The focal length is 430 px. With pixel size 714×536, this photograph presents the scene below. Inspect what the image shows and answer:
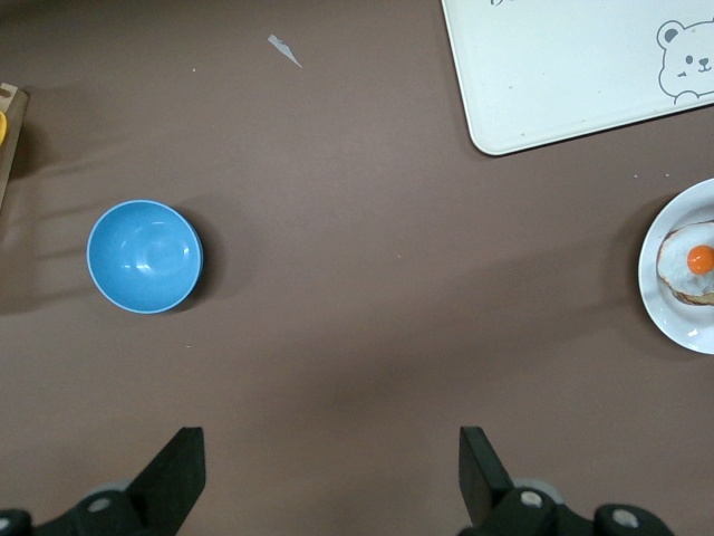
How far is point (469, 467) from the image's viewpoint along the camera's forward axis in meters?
0.135

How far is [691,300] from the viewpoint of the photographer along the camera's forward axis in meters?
0.544

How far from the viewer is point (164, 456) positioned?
12.8 cm

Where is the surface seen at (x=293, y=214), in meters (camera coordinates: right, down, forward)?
(-0.085, -0.074, 0.553)

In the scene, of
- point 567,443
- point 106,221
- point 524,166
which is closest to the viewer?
point 106,221

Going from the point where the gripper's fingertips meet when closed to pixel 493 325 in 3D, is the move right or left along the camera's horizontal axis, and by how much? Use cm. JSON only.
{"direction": "right", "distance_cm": 18.5}

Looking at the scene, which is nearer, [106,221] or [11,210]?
[106,221]

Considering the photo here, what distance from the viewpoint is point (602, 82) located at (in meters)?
0.534

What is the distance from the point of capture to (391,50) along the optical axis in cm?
53.3

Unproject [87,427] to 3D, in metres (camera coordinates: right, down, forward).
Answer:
(-0.371, 0.209, 0.582)

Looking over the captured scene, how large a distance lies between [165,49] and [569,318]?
2.028 feet

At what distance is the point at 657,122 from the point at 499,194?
218 millimetres

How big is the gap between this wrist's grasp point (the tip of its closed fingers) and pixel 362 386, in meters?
0.420

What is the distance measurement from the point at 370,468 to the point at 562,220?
0.415m

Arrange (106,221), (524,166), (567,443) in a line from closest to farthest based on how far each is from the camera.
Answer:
(106,221)
(524,166)
(567,443)

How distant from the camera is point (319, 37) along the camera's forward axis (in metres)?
0.531

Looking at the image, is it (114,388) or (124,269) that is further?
(114,388)

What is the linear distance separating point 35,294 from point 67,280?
0.156 feet

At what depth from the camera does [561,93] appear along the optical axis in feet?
1.760

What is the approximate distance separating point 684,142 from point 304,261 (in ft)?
1.660

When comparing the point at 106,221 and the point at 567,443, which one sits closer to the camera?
the point at 106,221

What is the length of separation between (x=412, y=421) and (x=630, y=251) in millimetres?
362

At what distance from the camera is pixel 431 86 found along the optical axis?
0.537m

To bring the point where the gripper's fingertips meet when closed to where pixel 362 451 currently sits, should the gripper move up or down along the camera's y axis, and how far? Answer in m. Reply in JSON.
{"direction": "down", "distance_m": 0.179}

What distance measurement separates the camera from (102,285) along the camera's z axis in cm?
51.8

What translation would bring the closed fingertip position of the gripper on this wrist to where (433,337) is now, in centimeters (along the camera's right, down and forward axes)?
(10.6, 2.3, 40.3)

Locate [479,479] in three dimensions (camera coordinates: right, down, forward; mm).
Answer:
(34, 59, 122)
